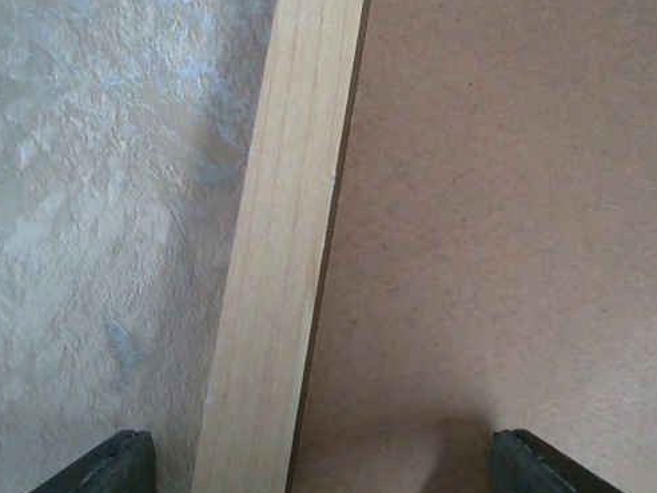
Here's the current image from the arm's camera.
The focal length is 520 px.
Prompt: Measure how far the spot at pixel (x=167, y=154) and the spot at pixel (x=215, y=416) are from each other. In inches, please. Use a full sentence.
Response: The actual distance between the spot at pixel (x=167, y=154) and the spot at pixel (x=215, y=416) is close to 2.0 in.

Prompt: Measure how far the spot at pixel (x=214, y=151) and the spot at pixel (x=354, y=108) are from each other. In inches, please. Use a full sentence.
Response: The actual distance between the spot at pixel (x=214, y=151) and the spot at pixel (x=354, y=108) is close to 1.1 in.

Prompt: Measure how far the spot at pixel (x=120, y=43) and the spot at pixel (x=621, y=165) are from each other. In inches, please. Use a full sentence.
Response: The actual distance between the spot at pixel (x=120, y=43) and the spot at pixel (x=621, y=165) is close to 4.1 in.

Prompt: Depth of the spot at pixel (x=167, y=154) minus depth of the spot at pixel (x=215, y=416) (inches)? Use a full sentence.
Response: In this image, the spot at pixel (x=167, y=154) is behind the spot at pixel (x=215, y=416) by roughly 0.9 in.

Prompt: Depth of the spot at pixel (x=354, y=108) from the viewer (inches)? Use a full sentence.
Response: The camera is separated from the spot at pixel (x=354, y=108) by 4.2 in.

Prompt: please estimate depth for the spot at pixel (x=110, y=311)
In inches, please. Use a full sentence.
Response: From where the picture was taken, the spot at pixel (x=110, y=311) is about 3.8 in away.

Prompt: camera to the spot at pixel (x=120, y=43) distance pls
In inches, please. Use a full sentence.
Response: The distance from the camera to the spot at pixel (x=120, y=43) is 4.1 in.

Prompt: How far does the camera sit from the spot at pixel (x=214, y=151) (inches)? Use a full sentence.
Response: The estimated depth of the spot at pixel (x=214, y=151) from the camera is 4.1 in.

